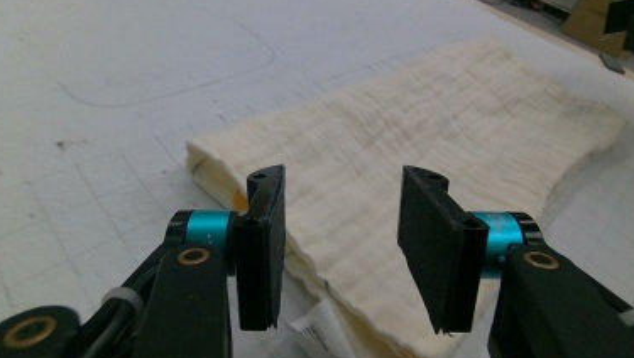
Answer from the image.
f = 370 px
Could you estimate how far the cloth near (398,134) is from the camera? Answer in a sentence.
From the lens, the cloth near (398,134) is about 9.3 inches away.

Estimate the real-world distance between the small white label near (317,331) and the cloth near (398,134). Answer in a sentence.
The vector from the small white label near (317,331) to the cloth near (398,134) has a length of 5.7 inches.

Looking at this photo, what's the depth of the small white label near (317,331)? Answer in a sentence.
The distance between the lens and the small white label near (317,331) is 5.2 inches.

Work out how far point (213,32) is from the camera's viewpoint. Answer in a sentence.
In this image, the depth of point (213,32) is roughly 11.2 inches.

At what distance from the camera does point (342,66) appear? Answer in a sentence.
Along the camera's viewing axis, point (342,66) is 11.3 inches out.

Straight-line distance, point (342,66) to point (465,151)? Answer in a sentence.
A straight line from point (342,66) to point (465,151) would be 4.5 inches long.

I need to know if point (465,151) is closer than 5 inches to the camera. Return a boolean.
false

